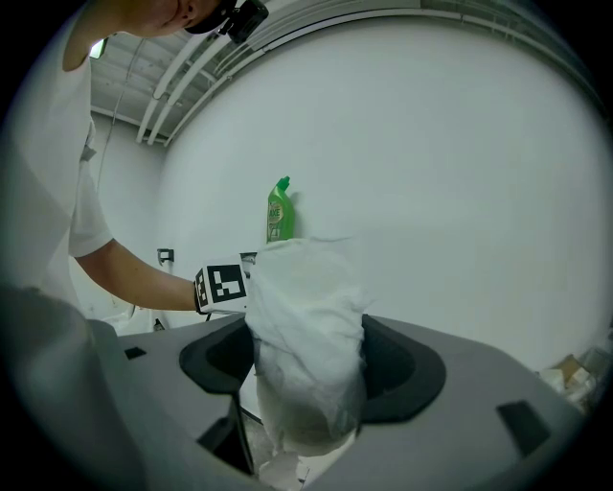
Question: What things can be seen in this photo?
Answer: A green bottle, a white bag-like item between dark gripper jaws, a person in a white T-shirt, a black-and-white square marker, a pale wall and ceiling pipes are in view.

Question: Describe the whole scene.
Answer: A wide, round-edged view shows a gripper with dark jaws around a crumpled white item, with a green bottle standing behind it. A person in a white T-shirt leans in from the left, with a black-and-white patterned marker near their wrist. Behind them are a plain pale wall and a ceiling with exposed pipes.

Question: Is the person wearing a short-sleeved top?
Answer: Yes, the person's top has short sleeves.

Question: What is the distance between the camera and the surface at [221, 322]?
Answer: 6.5 cm

